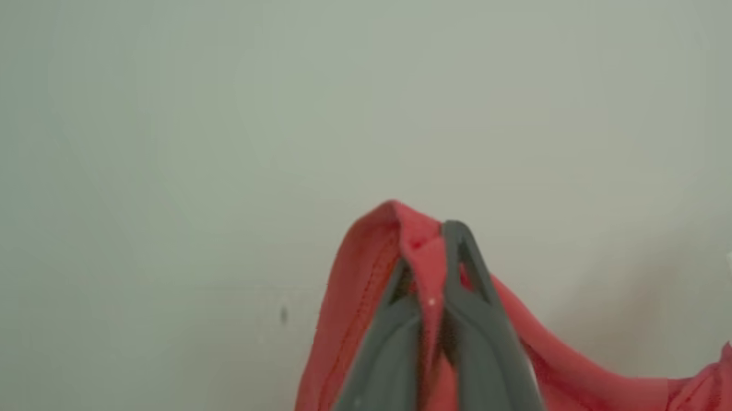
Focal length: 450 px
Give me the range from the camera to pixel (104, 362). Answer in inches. 9.0 inches or so.
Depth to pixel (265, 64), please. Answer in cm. It's 21.5 centimeters away.
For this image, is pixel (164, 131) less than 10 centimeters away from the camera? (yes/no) No
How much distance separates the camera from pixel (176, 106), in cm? Maybe 20.7 centimeters.
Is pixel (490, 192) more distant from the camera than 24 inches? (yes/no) No
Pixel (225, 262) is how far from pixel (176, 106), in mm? They're about 77 millimeters apart.
